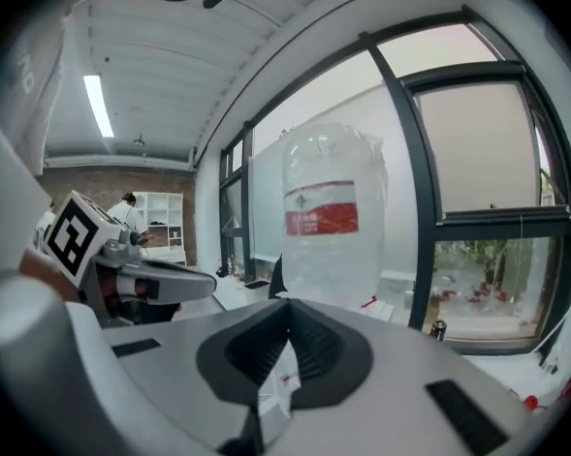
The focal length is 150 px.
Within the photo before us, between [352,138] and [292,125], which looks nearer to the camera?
[352,138]

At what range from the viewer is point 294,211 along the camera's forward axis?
1.032 feet

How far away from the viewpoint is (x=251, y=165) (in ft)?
5.81

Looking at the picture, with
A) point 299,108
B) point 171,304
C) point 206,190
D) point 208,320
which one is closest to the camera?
point 208,320

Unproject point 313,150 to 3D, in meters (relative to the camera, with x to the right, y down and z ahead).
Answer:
(0.058, -0.163, 0.281)

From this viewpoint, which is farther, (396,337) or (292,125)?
(292,125)

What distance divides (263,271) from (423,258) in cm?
155.4

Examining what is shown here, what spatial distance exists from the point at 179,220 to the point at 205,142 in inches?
64.19

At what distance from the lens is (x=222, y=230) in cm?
241.0

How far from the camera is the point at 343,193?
0.26 meters

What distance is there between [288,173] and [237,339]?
340mm

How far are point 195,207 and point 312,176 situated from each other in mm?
3428

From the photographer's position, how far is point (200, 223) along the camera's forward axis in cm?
261.4

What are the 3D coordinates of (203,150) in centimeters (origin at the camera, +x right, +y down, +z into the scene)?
(-164.6, -153.0, 249.0)

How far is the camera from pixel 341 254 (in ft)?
0.86

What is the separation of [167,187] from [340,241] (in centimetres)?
371.9

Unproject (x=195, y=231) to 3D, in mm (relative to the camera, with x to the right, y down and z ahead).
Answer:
(-2043, 91, 3030)

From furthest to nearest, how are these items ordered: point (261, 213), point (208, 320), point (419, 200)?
1. point (261, 213)
2. point (419, 200)
3. point (208, 320)

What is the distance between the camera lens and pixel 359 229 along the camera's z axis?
255 mm

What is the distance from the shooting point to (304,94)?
111.7 centimetres

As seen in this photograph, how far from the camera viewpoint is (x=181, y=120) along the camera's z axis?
1.78 metres

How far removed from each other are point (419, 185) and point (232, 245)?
2.39m

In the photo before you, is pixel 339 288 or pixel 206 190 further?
pixel 206 190
